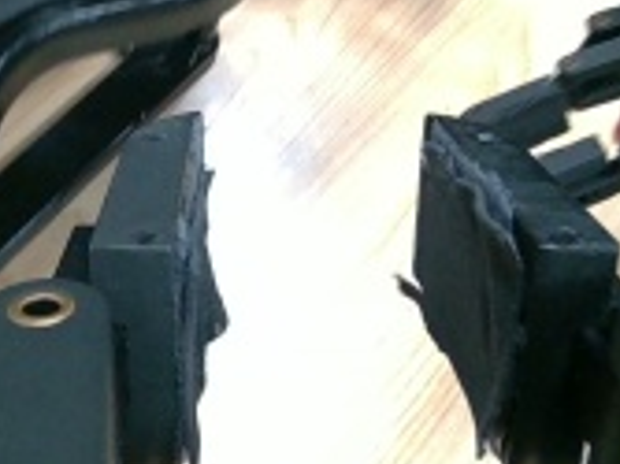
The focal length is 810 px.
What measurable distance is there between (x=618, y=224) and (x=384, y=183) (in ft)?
0.426

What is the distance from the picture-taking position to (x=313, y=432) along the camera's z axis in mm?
337

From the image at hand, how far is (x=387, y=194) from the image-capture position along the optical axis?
1.318 ft

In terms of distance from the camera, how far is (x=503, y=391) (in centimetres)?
8.6

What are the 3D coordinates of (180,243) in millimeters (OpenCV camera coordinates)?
(-13, 1, 81)

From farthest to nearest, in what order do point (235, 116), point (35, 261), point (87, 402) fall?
point (235, 116) → point (35, 261) → point (87, 402)

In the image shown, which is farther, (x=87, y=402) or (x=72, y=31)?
(x=72, y=31)

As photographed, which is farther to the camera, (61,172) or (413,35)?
(413,35)

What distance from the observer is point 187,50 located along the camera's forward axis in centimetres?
38.9

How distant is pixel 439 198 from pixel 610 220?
1.185ft

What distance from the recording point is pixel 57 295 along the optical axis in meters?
0.074

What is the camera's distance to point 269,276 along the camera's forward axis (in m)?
0.362

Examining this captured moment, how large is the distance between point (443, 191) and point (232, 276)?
0.259 m

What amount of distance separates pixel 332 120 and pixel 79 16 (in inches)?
7.14

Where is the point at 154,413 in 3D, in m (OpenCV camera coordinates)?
(-0.016, 0.018, 0.082)

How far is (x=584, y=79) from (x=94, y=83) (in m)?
0.220

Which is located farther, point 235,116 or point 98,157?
point 235,116

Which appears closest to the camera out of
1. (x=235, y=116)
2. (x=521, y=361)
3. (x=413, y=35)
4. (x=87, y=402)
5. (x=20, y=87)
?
(x=87, y=402)

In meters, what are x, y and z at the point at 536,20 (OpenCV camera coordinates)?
(0.136, -0.129, 0.495)

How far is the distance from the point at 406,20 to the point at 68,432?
1.415 ft

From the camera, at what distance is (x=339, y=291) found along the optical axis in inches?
14.55

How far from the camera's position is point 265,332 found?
350 mm

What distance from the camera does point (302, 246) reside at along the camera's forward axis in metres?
0.374
